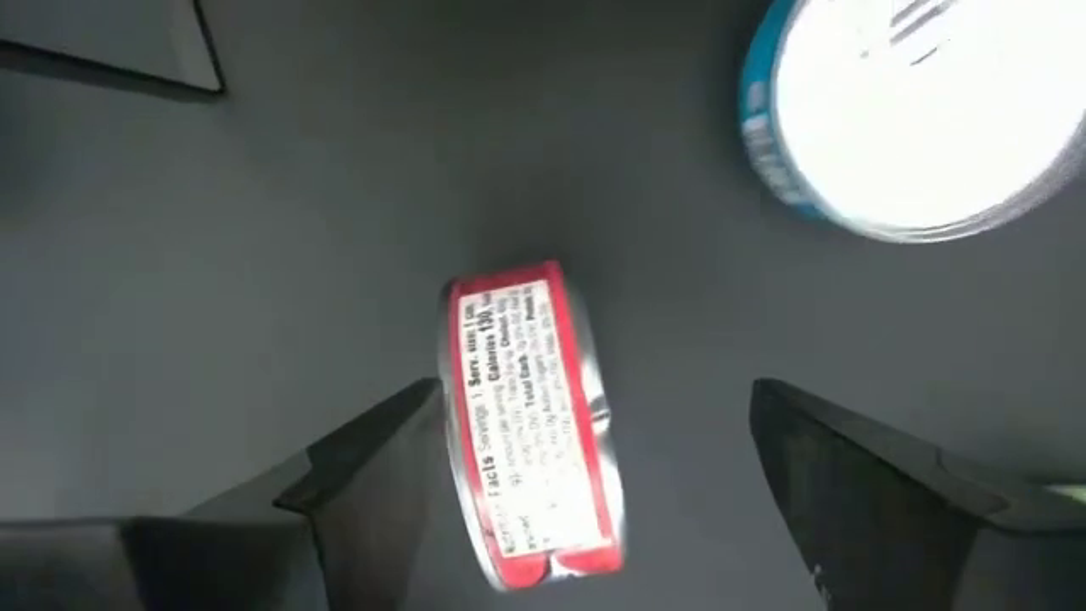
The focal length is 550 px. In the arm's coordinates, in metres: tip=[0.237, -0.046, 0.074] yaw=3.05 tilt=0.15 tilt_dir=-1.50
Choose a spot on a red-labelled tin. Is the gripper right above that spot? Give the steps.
Red-labelled tin: at (526, 433)
Where the gripper would land: (598, 401)
Offset right in the image: about -0.014 m
Offset up in the image: about -0.005 m
Image right, in the arm's axes = (cos(yaw), sin(yaw)) = (cos(3.05), sin(3.05)) = (-0.996, 0.091)
Image up, in the arm's axes = (-sin(yaw), cos(yaw)) = (-0.091, -0.996)
Move = offset right * image right + offset up * image up = -0.014 * (-0.996, 0.091) + (-0.005) * (-0.091, -0.996) = (0.014, 0.004) m
Target = tip + move = (0.237, -0.046) + (0.014, 0.004) = (0.251, -0.042) m
Distance to move = sqrt(0.014^2 + 0.004^2) = 0.015 m
Lined up (within 0.02 m)? 0.015 < 0.02, so yes
